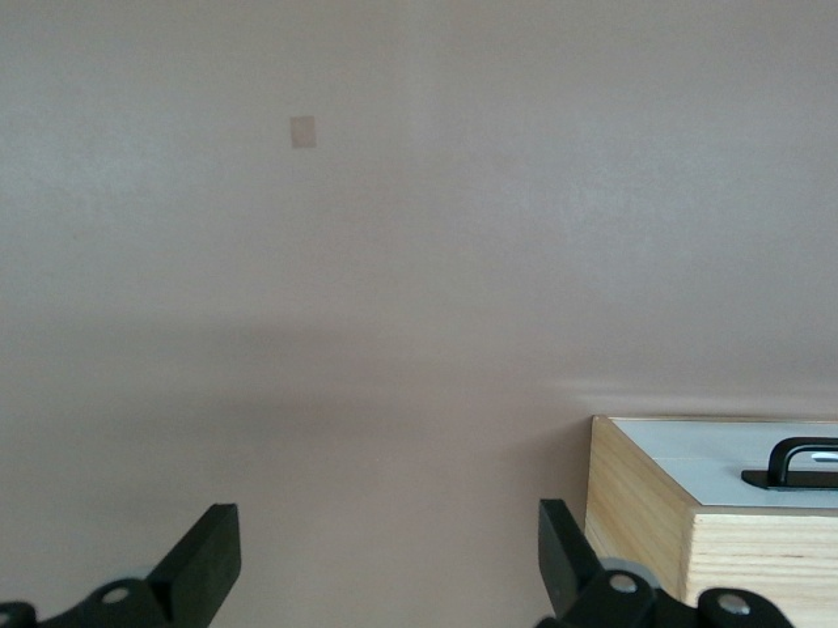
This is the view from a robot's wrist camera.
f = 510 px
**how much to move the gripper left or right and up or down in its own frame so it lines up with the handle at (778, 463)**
right: 27.9 centimeters / down: 6.6 centimeters

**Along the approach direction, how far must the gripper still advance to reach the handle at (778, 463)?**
21.1 centimeters

